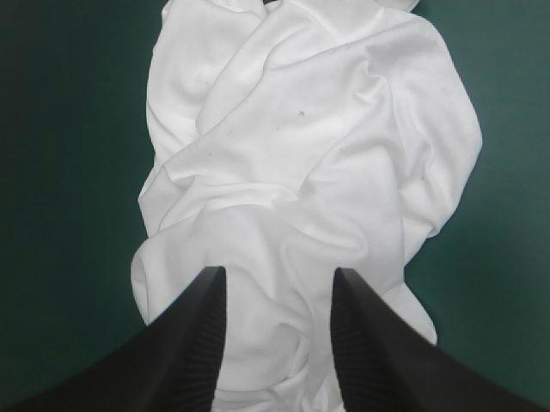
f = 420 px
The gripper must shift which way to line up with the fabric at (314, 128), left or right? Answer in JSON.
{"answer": "right"}
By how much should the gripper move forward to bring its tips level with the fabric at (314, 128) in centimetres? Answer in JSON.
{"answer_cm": 14.7}
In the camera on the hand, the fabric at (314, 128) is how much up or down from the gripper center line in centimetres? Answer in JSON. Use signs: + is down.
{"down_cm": -1.6}
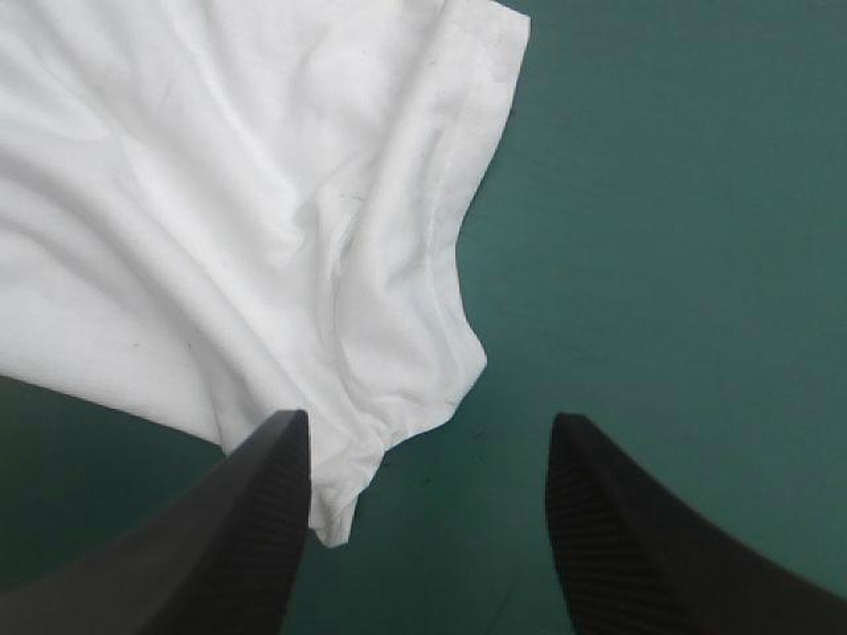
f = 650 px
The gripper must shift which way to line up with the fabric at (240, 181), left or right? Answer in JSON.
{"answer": "left"}
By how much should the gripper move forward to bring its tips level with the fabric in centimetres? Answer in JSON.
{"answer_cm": 20.6}
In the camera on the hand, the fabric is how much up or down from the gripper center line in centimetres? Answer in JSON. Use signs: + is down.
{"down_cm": -1.0}
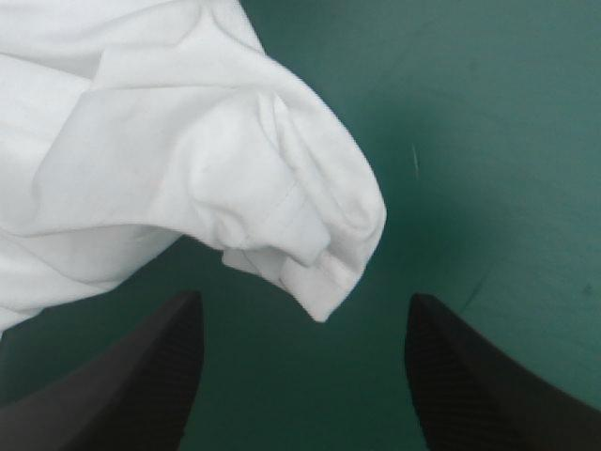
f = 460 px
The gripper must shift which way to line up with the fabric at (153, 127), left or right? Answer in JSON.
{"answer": "left"}
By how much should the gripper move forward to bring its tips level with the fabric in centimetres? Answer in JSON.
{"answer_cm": 4.2}
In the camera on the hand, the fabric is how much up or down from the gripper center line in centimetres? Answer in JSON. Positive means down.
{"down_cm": -4.4}
